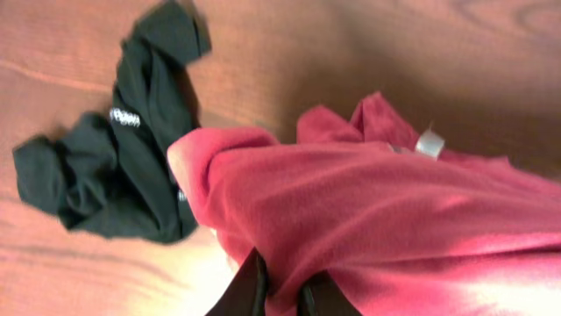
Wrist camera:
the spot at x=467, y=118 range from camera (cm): 41
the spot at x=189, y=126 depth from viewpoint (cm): 39
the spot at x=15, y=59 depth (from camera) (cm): 45
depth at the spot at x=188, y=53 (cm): 41
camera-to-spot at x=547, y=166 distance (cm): 40
